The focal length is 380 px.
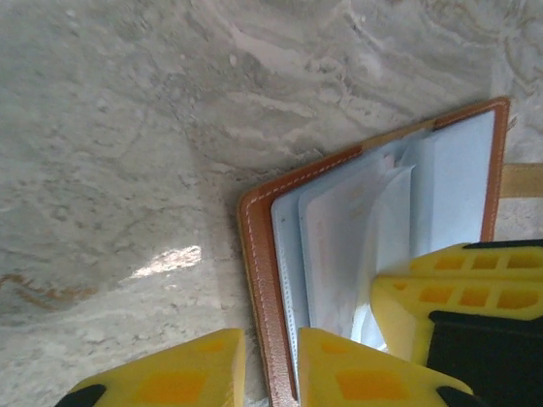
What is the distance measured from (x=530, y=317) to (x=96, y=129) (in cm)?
12.1

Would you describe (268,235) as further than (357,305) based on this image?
No

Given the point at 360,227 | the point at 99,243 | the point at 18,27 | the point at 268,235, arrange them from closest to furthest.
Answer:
the point at 18,27, the point at 99,243, the point at 268,235, the point at 360,227

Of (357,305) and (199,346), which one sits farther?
(357,305)

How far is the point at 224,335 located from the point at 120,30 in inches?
2.90

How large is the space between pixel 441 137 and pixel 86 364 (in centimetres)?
15.5

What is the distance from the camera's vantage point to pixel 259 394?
0.15 metres

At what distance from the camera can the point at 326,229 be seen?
13.3 cm

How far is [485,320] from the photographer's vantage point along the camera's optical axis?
0.346 ft

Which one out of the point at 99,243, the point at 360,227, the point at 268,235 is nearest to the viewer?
the point at 99,243

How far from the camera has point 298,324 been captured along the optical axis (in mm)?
139

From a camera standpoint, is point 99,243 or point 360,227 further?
point 360,227

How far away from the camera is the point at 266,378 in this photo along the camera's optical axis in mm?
145

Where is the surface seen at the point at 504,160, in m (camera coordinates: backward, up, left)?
(-0.223, 0.025, -0.136)

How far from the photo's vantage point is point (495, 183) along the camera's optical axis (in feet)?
0.67

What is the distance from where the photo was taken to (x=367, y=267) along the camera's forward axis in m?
0.15

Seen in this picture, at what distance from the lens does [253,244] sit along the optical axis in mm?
119

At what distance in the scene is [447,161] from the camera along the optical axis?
6.61 inches

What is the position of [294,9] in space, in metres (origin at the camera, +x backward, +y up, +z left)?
(-0.113, 0.058, -0.007)

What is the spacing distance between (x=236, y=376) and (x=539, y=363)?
0.08m

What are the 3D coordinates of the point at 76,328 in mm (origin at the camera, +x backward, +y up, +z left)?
(-101, -34, 53)

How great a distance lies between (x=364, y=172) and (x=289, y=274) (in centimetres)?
4.7
